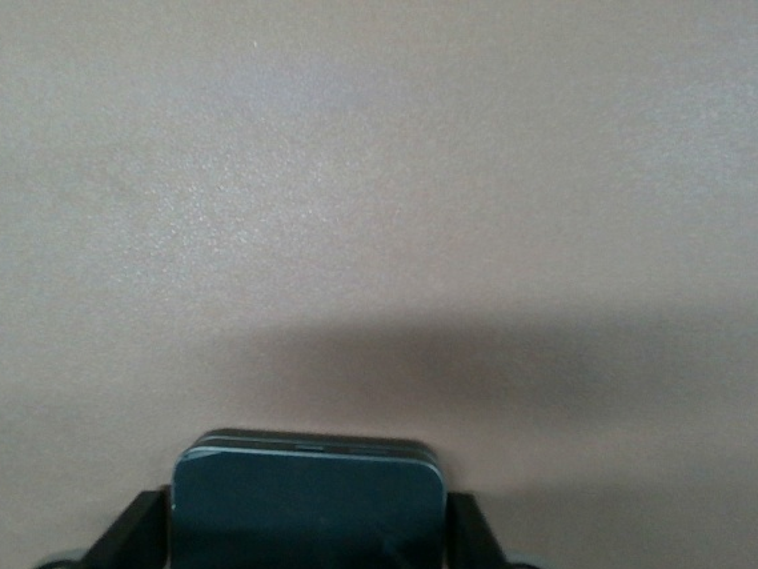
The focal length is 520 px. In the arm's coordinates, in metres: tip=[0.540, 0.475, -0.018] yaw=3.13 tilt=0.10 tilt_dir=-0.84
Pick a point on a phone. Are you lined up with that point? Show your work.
Phone: at (308, 536)
Spot straight below the gripper: (311, 509)
Gap right in the picture ≈ 0.003 m
Gap up in the picture ≈ 0.005 m (measured parallel to the ground, though from here the point appears below the landing spot)
Picture right, in the arm's axes = (cos(yaw), sin(yaw)) = (cos(3.13), sin(3.13)) = (-1.000, 0.012)
Picture up, in the arm's axes = (-sin(yaw), cos(yaw)) = (-0.012, -1.000)
Move = gap right × picture right + gap up × picture up = 0.003 × (-1.000, 0.012) + 0.005 × (-0.012, -1.000) = (-0.003, -0.005) m
New position = tip + move = (0.540, 0.475) + (-0.003, -0.005) = (0.537, 0.470) m
Length of the move = √((-0.003)² + (-0.005)²) = 0.006 m
Lined up (within 0.02 m)? 0.006 < 0.02, so yes
